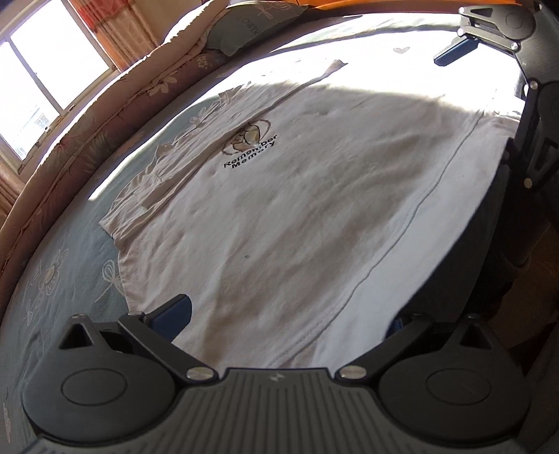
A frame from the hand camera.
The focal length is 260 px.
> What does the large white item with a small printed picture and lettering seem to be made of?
It seems to be made of fabric.
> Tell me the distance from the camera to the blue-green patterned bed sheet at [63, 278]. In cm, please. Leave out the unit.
37.8
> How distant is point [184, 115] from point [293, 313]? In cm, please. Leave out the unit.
59.8
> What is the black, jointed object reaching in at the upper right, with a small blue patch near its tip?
A robot arm
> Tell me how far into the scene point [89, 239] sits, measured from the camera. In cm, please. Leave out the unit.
40.4
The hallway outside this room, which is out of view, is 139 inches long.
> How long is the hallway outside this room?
The hallway is 139 inches long.
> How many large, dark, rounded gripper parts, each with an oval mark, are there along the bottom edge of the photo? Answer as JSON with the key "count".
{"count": 2}
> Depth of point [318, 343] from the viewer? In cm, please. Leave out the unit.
14.7
